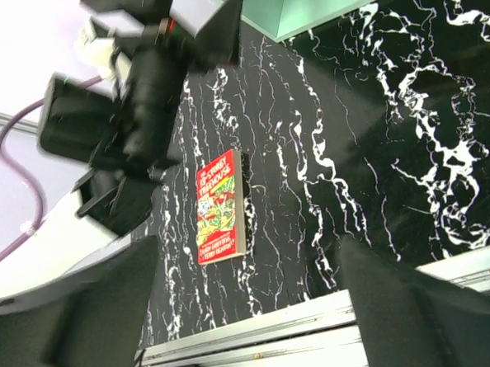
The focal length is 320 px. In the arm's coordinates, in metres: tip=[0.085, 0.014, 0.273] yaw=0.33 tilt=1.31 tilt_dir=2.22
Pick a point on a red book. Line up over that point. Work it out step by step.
Red book: at (220, 238)
Spot straight below the gripper: (458, 269)
Offset right in the image: about -0.369 m
Offset up in the image: about 0.081 m
Image right, in the arm's axes = (cos(yaw), sin(yaw)) = (cos(0.33), sin(0.33)) = (0.946, 0.324)
Image up, in the arm's axes = (-sin(yaw), cos(yaw)) = (-0.324, 0.946)
Move = offset right * image right + offset up * image up = -0.369 * (0.946, 0.324) + 0.081 * (-0.324, 0.946) = (-0.375, -0.043) m
New position = tip + move = (0.085, 0.014) + (-0.375, -0.043) = (-0.290, -0.029) m
Length of the move = sqrt((-0.375)^2 + (-0.043)^2) = 0.377 m
Lined up already (within 0.02 m)? 0.377 >= 0.02, so no
